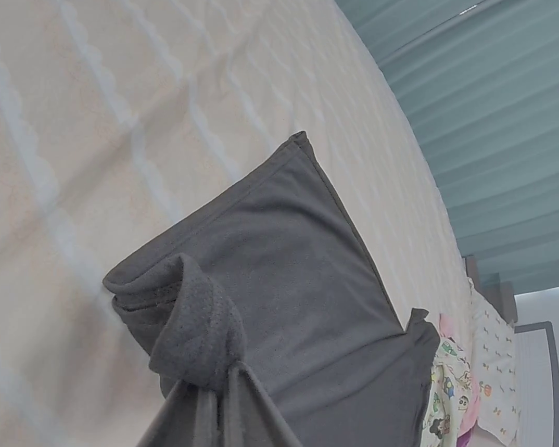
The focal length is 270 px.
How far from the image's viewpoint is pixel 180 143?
211 mm

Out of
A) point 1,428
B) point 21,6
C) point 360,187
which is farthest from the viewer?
point 360,187

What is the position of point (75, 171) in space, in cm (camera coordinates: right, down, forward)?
(-12.8, -3.5, 13.9)

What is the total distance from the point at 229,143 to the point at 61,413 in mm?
252

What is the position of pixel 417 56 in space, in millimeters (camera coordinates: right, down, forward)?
(751, -843, 1237)

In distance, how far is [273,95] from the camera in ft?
1.106

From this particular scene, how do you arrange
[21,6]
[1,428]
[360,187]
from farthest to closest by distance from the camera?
[360,187], [21,6], [1,428]

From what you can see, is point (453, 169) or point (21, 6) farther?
point (453, 169)

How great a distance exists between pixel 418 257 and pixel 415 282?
0.295 feet

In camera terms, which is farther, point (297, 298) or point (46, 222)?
point (297, 298)

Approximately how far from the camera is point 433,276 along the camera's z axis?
73.4cm

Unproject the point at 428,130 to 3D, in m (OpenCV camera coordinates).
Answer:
(0.838, -0.500, 1.416)

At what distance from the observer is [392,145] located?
2.427 ft

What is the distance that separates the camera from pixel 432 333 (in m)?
0.554

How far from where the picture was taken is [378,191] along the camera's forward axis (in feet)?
1.722

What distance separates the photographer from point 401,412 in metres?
0.405

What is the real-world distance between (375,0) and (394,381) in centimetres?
163.1

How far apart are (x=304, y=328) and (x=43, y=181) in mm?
246

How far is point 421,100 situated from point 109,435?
5.597 ft

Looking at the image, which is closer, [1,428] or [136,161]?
[1,428]

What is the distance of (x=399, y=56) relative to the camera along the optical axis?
1.277 meters

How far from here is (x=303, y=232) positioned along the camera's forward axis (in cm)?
29.1

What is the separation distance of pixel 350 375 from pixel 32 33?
45.9 cm
